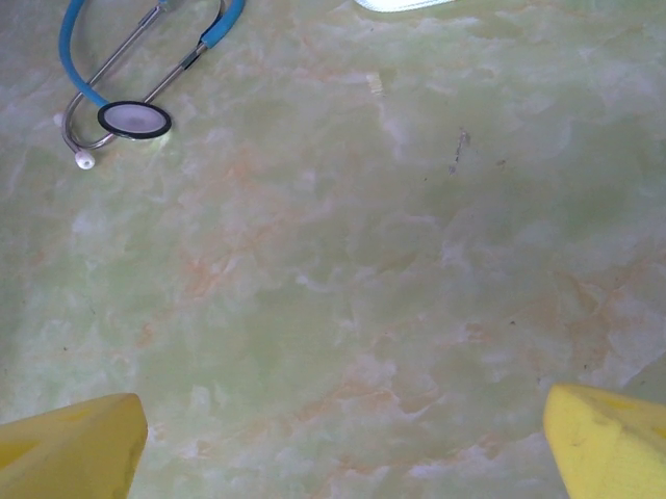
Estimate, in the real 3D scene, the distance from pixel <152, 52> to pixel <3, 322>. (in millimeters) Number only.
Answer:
232
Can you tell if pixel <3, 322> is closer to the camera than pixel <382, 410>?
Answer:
no
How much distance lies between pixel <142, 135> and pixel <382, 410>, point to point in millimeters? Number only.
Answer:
227
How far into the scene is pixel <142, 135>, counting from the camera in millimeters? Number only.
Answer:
268
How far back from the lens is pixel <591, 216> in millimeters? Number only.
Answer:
188
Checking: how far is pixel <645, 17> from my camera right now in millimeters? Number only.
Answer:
205
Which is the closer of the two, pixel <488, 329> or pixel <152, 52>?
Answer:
pixel <488, 329>
